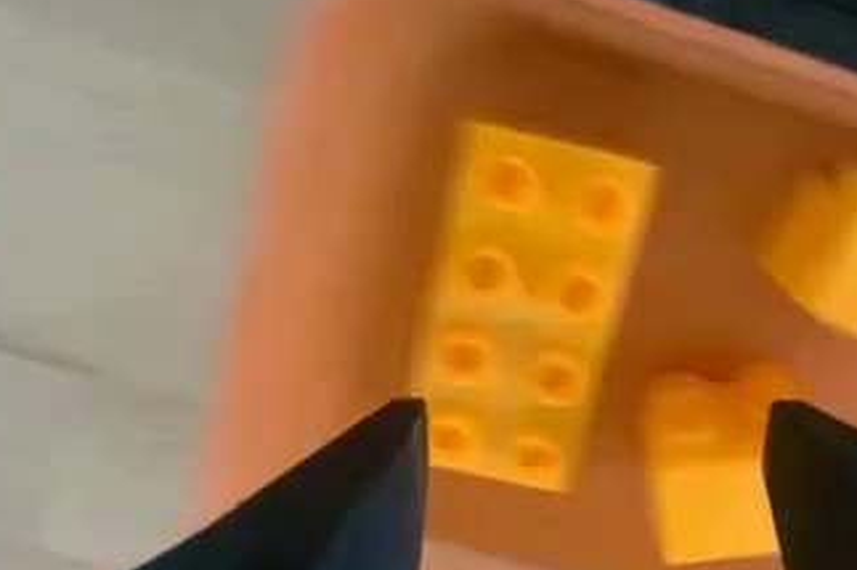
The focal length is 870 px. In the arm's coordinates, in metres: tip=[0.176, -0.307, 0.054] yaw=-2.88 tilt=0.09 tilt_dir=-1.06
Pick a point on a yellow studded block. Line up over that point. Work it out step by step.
Yellow studded block: at (550, 200)
Going straight down, the gripper lands at: (587, 353)
Gap right in the picture ≈ -0.006 m
Gap up in the picture ≈ 0.027 m
Picture right, in the arm's axes = (cos(yaw), sin(yaw)) = (cos(-2.88), sin(-2.88)) = (-0.966, -0.259)
Picture up, in the arm's axes = (-sin(yaw), cos(yaw)) = (0.259, -0.966)
Move = gap right · picture right + gap up · picture up = -0.006 · (-0.966, -0.259) + 0.027 · (0.259, -0.966) = (0.013, -0.025) m
Target = tip + move = (0.176, -0.307) + (0.013, -0.025) = (0.189, -0.332) m
Distance to move = √(0.013² + (-0.025)²) = 0.028 m
Lined up before moving (within 0.02 m)? 0.028 ≥ 0.02, so no
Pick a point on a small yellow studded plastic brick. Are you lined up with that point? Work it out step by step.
Small yellow studded plastic brick: at (704, 417)
Going straight down, the gripper lands at: (587, 353)
Gap right in the picture ≈ 0.022 m
Gap up in the picture ≈ -0.015 m
Picture right, in the arm's axes = (cos(yaw), sin(yaw)) = (cos(-2.88), sin(-2.88)) = (-0.966, -0.259)
Picture up, in the arm's axes = (-sin(yaw), cos(yaw)) = (0.259, -0.966)
Move = gap right · picture right + gap up · picture up = 0.022 · (-0.966, -0.259) + (-0.015) · (0.259, -0.966) = (-0.025, 0.009) m
Target = tip + move = (0.176, -0.307) + (-0.025, 0.009) = (0.151, -0.298) m
Distance to move = √((-0.025)² + 0.009²) = 0.027 m
Lined up (within 0.02 m)? 0.027 ≥ 0.02, so no
